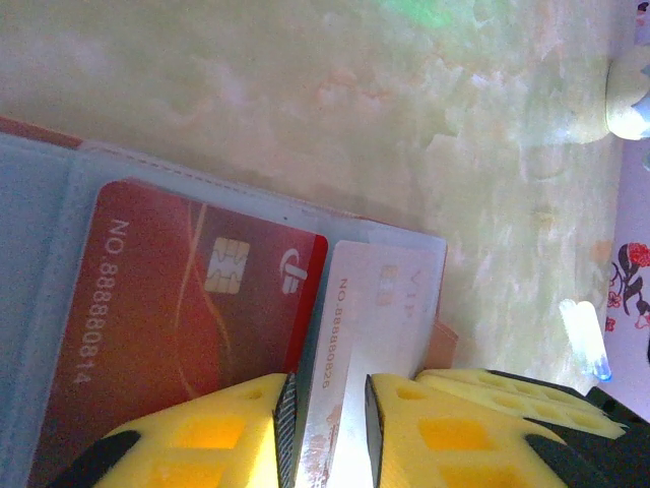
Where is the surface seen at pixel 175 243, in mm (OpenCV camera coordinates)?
(-26, 0, 70)

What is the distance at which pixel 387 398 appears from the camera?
7.7 cm

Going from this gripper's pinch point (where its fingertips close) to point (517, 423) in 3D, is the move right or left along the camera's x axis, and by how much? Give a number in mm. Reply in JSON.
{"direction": "right", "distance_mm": 32}

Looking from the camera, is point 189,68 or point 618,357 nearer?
point 189,68

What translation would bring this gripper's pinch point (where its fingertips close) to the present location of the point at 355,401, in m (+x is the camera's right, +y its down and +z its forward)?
(0.007, 0.014, 0.015)

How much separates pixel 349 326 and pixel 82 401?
61mm

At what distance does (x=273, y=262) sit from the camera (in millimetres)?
86

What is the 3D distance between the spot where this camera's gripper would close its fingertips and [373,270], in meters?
0.028

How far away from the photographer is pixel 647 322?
1.567ft

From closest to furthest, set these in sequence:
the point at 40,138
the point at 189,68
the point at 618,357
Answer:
1. the point at 40,138
2. the point at 189,68
3. the point at 618,357

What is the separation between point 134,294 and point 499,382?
13.6cm

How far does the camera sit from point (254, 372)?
0.282ft

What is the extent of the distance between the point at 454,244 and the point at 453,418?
0.375 feet

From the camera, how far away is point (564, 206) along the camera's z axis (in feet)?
0.977

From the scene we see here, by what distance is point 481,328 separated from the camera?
0.205 meters

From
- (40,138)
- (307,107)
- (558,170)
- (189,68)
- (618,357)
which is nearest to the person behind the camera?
(40,138)

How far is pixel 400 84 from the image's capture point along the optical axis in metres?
0.137

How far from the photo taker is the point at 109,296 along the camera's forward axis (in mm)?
64

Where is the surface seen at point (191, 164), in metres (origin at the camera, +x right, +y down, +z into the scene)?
(-0.029, -0.017, 0.085)

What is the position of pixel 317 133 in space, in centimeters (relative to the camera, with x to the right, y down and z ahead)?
(-0.2, -3.1, 11.1)

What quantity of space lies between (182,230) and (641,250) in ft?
1.899

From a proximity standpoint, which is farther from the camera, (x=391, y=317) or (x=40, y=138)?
(x=391, y=317)

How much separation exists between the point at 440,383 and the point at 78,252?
0.118 m

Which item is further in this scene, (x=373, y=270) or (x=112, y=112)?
(x=373, y=270)

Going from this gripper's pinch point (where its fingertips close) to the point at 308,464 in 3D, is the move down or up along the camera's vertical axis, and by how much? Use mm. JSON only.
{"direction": "down", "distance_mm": 25}

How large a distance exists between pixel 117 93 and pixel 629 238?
1.919 ft

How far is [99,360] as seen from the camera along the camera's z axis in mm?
64
